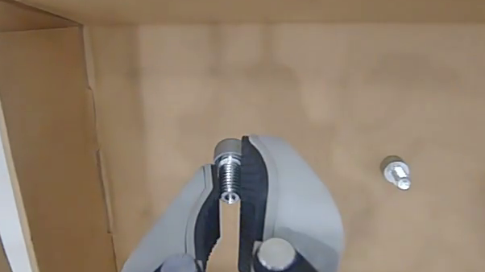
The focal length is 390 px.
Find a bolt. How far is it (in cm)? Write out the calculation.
Location: (229, 150)
Endpoints: (226, 203), (228, 138)
Size in pixels = √((228 - 226)² + (203 - 138)²) = 65 px
Actual size ≈ 2.1 cm
Depth = focal length · actual size / size in pixels = 390 · 2.1 / 65 = 12.6 cm
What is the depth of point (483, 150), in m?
0.191
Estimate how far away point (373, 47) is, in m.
0.185
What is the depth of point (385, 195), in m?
0.208
